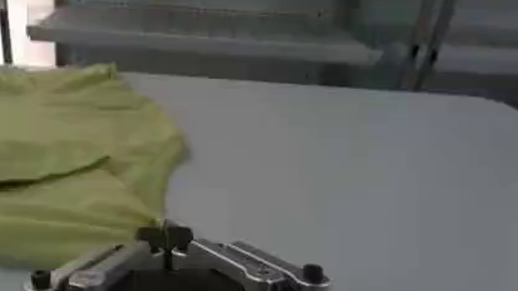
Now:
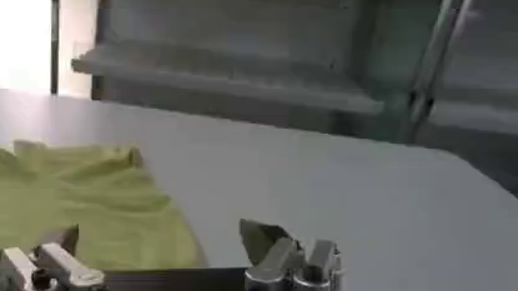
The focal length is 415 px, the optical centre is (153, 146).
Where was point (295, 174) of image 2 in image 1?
[317, 142]
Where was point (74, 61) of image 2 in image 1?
[30, 28]
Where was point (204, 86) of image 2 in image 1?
[181, 46]
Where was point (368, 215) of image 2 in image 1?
[431, 194]
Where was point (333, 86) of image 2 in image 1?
[325, 37]
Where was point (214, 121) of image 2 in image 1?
[200, 82]
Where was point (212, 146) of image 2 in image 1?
[203, 114]
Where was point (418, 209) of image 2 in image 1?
[490, 178]
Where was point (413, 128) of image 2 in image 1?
[418, 76]
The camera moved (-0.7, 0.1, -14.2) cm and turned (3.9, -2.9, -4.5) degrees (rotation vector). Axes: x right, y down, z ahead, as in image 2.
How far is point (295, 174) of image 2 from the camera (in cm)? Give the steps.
Match in image 1: (317, 142)
Lens distortion: small
Corrected for the turn = (317, 142) rotated by (-3.9, 2.9, 4.5) degrees = (341, 185)
Disparity in x = 341 - 295 = 46 px
Pixels from centre = 341 - 153 = 188 px
Depth = (focal length * move right - pixels from centre * move ahead) / disparity = (415 * (-0.7) - 188 * (-14.2)) / 46 = (-290.5 - (-2669.6)) / 46 = 2379.1 / 46 = 51.7 cm
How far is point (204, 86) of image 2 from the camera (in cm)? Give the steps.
Match in image 1: (181, 46)
Lens distortion: small
Corrected for the turn = (181, 46) rotated by (-3.9, 2.9, 4.5) degrees = (208, 78)
Disparity in y = 78 - 86 = -8 px, too small to triangulate
Depth by eye ≈ 119.7 cm
